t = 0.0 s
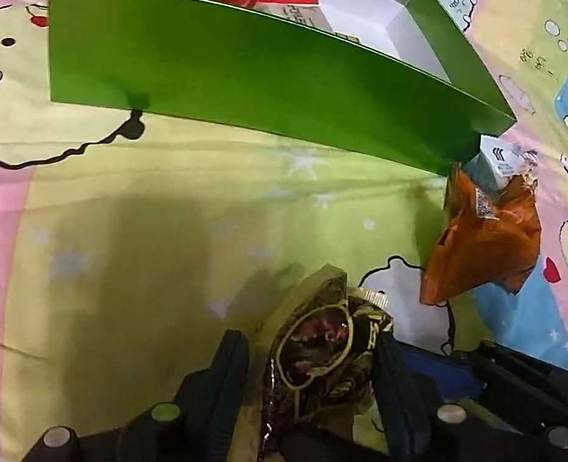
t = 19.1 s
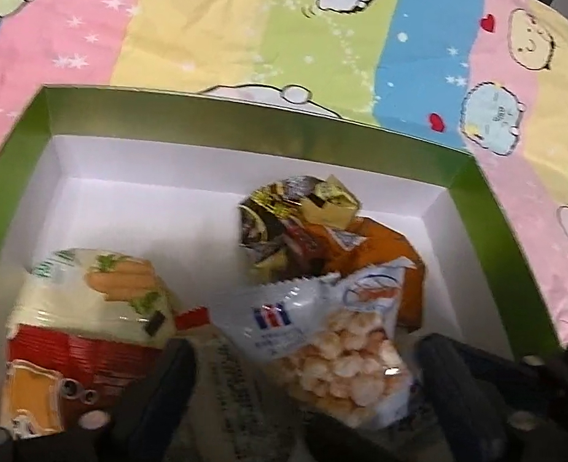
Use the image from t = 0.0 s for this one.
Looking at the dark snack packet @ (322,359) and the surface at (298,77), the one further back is the surface at (298,77).
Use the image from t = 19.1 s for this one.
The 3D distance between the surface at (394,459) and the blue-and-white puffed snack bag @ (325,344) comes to 39 millimeters.
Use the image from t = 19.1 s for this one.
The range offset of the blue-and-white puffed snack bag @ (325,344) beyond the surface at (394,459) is 28 millimeters.
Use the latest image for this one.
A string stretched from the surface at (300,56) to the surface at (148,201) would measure 205 millimeters.
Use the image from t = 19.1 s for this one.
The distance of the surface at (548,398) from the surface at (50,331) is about 179 millimeters.
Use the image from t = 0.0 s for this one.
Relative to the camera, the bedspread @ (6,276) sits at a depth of 116 millimeters.
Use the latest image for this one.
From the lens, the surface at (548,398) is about 99 millimeters away.
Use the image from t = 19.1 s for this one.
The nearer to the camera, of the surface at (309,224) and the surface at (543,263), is the surface at (309,224).
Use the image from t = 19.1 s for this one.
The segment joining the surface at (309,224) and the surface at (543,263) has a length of 263 millimeters.
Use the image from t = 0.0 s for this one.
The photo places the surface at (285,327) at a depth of 103 millimeters.
